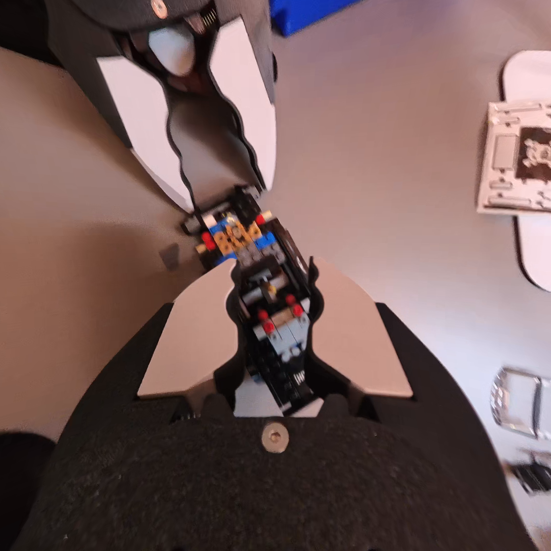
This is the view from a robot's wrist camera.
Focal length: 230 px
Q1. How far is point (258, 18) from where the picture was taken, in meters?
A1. 0.122 meters

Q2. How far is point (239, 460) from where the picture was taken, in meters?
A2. 0.046 meters

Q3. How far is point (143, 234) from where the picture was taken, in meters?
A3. 0.187 meters

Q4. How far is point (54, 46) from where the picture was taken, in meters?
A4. 0.108 meters

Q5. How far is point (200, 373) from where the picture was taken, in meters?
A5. 0.067 meters

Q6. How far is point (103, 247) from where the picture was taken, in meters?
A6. 0.184 meters

